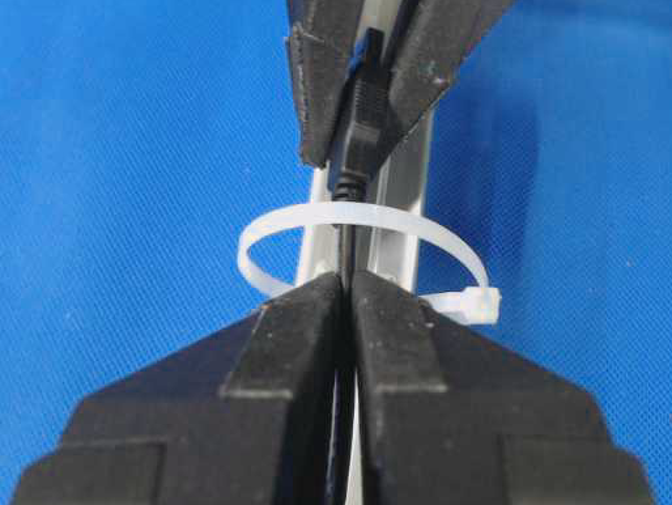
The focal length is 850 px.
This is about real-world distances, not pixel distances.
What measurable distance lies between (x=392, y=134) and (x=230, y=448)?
0.276 ft

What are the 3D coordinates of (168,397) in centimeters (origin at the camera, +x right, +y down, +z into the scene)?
(-1.8, 1.6, 9.4)

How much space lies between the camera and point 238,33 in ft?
0.895

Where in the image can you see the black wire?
(348, 249)

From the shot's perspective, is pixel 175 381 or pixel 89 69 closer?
pixel 175 381

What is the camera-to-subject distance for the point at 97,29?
0.890 ft

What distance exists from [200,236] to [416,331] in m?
0.137

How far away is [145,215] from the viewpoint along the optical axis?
244 mm

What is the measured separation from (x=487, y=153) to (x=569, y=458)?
0.610ft

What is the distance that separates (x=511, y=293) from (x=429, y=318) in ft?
0.399

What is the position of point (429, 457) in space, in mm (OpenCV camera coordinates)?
(9, 19, 80)

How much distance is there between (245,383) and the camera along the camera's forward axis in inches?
3.73

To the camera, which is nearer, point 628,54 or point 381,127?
point 381,127

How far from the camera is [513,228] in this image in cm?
24.7

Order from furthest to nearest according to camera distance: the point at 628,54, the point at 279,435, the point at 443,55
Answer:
the point at 628,54
the point at 443,55
the point at 279,435

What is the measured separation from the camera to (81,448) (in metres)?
0.080

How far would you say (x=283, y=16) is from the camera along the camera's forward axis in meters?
0.277

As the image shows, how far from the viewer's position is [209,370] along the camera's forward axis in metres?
0.100
